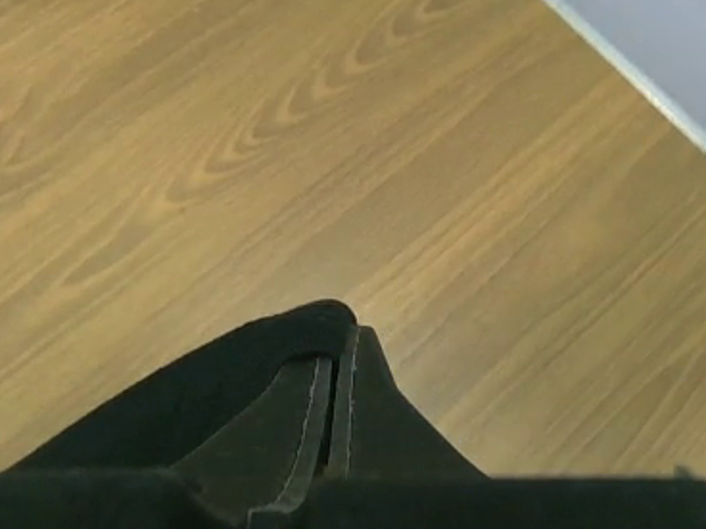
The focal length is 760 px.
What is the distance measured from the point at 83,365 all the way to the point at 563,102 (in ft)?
0.861

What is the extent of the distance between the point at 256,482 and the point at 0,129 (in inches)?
12.86

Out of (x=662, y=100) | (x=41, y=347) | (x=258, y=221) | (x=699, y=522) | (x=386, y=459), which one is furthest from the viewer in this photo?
(x=662, y=100)

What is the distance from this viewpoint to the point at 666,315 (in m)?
0.349

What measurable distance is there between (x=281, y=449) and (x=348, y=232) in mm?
264

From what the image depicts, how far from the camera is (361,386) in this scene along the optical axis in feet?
0.367

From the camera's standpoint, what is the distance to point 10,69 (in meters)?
0.363

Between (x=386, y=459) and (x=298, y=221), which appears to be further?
(x=298, y=221)

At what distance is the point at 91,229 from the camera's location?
0.340 meters

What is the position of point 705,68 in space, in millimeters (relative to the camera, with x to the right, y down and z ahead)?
(198, -110, 413)

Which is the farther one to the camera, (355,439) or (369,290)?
(369,290)

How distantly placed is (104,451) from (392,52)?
234 mm

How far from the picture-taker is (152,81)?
1.204 ft

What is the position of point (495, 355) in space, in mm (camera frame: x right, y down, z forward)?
(64, 41, 336)

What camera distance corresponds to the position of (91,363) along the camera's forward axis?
1.053 ft

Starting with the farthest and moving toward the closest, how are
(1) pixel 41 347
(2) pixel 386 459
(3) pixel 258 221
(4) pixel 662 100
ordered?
(4) pixel 662 100, (3) pixel 258 221, (1) pixel 41 347, (2) pixel 386 459

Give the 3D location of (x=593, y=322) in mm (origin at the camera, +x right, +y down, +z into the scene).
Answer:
(111, 27, 345)

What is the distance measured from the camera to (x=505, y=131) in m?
0.374

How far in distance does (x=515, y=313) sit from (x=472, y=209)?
0.053 meters

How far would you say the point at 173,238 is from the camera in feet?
1.121

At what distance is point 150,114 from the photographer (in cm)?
36.1

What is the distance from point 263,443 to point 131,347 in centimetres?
24.9

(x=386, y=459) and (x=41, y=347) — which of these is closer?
(x=386, y=459)
